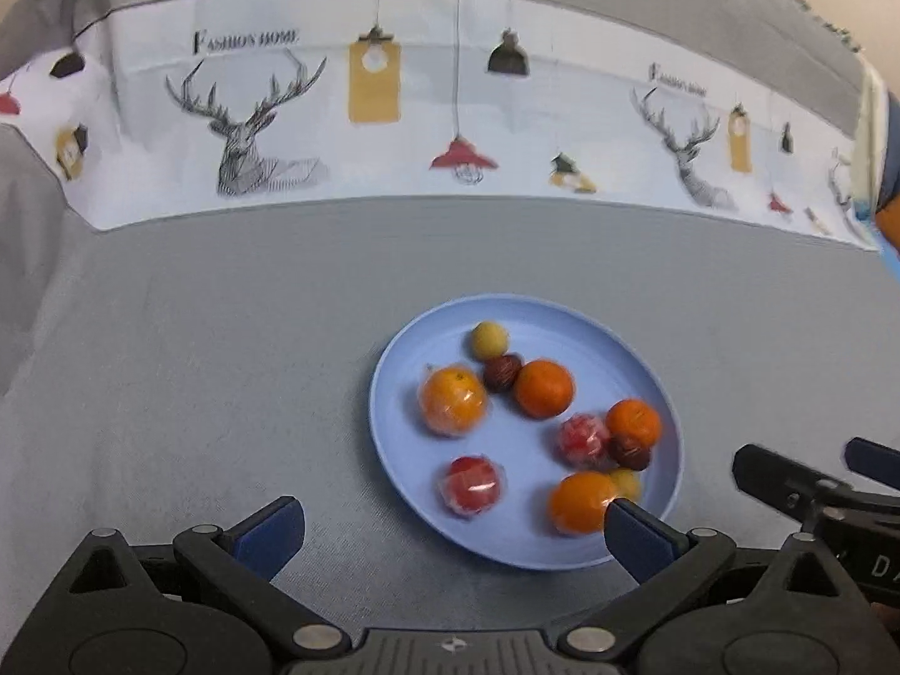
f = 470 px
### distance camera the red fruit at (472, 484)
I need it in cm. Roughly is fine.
24

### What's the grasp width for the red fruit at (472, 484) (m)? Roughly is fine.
0.03

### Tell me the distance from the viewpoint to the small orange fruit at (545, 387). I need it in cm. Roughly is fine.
29

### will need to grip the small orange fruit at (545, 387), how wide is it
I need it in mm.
38

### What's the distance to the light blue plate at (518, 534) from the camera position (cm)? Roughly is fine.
25

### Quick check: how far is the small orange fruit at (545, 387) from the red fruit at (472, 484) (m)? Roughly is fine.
0.08

